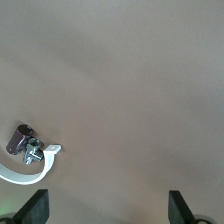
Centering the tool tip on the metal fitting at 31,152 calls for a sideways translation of 168 millimeters left.
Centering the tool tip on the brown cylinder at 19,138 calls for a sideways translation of 183 millimeters left.
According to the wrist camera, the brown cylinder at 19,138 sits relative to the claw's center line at 16 millimeters up.
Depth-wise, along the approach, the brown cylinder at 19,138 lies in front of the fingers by 221 millimeters.
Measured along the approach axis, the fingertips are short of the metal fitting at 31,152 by 238 millimeters.
